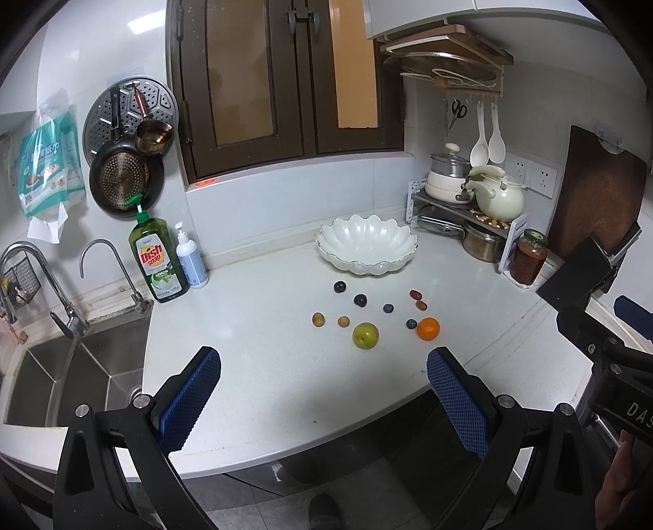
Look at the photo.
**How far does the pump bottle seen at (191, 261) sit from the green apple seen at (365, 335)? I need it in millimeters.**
Close to 468 millimeters.

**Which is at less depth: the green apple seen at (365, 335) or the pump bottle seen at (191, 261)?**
The green apple, by the look of it.

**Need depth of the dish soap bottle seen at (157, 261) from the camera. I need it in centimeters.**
I'd estimate 53.0 centimeters.

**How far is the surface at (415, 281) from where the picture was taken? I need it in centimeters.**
Roughly 61.1 centimeters from the viewpoint.

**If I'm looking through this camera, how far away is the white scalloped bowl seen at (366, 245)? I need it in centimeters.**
75.2 centimeters or so.

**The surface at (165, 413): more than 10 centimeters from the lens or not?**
nope

